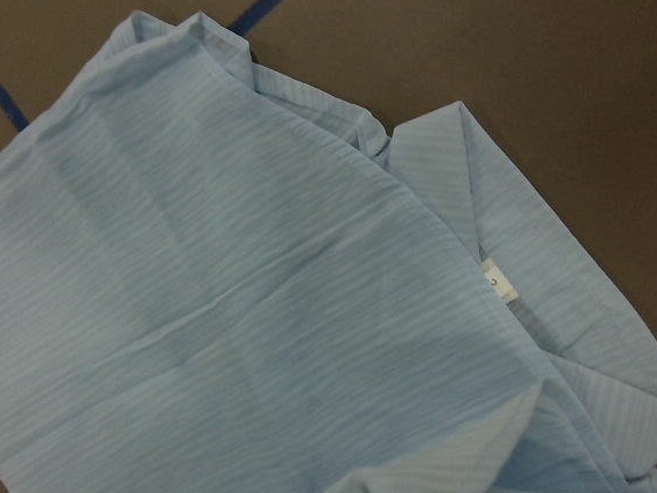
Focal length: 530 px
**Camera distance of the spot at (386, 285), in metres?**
About 0.303 m.

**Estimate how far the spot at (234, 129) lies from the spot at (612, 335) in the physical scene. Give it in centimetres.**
About 23.7 cm.

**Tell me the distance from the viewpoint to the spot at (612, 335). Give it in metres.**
About 0.278 m.

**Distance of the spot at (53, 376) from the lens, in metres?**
About 0.356 m.

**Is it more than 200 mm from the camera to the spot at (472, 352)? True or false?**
True.

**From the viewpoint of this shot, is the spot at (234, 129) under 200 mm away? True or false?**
False.

